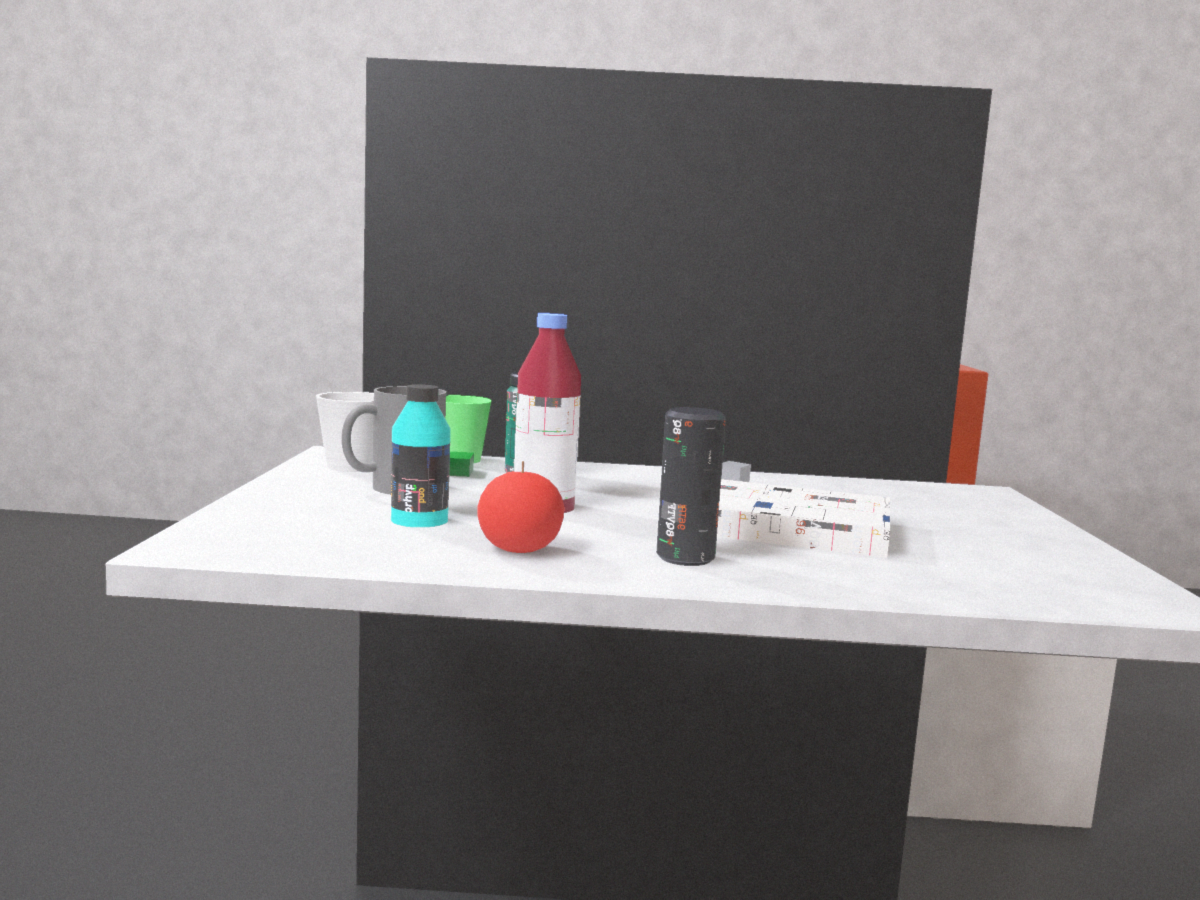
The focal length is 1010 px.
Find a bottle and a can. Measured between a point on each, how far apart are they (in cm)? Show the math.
Bottle: pixel (420, 461), depth ≈ 95.3 cm
Can: pixel (690, 485), depth ≈ 87.1 cm
Difference across the image ≈ 24.7 cm
Depth difference = 95.3 - 87.1 = 8.2 cm
Total distance = √(difference across the image² + depth difference²) = √(24.7² + 8.2²) = 26.0 cm
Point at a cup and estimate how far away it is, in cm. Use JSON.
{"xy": [334, 425], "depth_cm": 117.6}
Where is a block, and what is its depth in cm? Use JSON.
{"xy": [461, 463], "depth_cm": 119.9}
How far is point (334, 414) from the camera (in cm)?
117.2
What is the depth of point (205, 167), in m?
3.781
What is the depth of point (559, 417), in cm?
102.7
